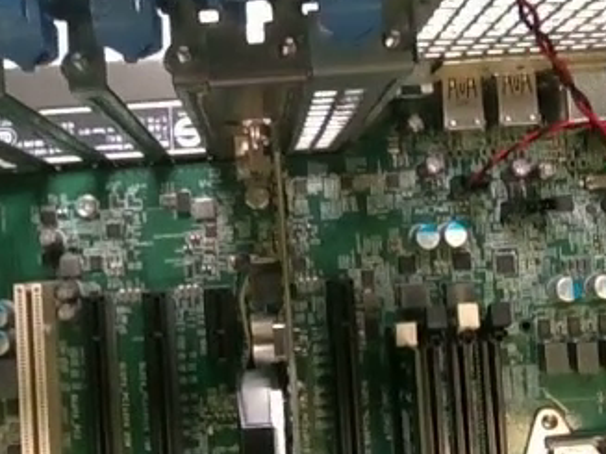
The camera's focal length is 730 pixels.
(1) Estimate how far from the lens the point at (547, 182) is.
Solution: Close to 0.255 meters.
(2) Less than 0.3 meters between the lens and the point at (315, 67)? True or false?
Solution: True
